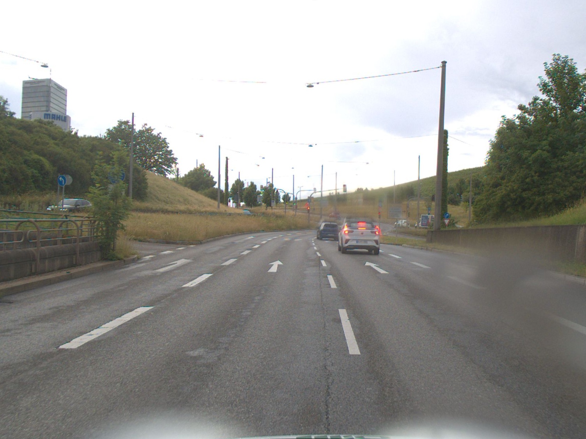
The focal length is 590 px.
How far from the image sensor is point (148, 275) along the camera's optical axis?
15456 millimetres

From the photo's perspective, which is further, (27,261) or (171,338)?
(27,261)

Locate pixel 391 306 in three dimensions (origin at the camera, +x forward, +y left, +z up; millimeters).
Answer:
(10122, -1698, -1423)

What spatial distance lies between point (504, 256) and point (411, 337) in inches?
620

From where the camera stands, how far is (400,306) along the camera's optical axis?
32.7 feet

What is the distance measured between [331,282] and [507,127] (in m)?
22.7

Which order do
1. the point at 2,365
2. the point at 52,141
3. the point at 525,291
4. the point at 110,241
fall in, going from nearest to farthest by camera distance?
the point at 2,365, the point at 525,291, the point at 110,241, the point at 52,141

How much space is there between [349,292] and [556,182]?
21008mm

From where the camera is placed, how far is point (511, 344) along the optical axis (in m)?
6.99

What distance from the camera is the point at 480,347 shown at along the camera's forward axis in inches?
271

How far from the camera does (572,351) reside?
6.67 m

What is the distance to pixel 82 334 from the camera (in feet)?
24.9

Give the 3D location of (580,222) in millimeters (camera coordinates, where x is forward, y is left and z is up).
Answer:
(18227, -8991, -91)

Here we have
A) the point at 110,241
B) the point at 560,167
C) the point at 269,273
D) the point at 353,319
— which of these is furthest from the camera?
the point at 560,167

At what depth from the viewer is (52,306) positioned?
10.2 metres

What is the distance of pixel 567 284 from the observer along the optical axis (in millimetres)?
13426

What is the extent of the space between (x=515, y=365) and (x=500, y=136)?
31471 mm

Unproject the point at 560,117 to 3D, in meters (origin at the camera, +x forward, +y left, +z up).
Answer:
(35.25, -16.20, 5.88)

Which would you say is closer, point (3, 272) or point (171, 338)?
point (171, 338)

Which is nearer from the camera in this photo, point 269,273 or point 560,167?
point 269,273

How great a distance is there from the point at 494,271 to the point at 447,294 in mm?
6311

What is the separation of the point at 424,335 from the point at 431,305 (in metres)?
2.53

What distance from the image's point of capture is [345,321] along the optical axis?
8590 mm
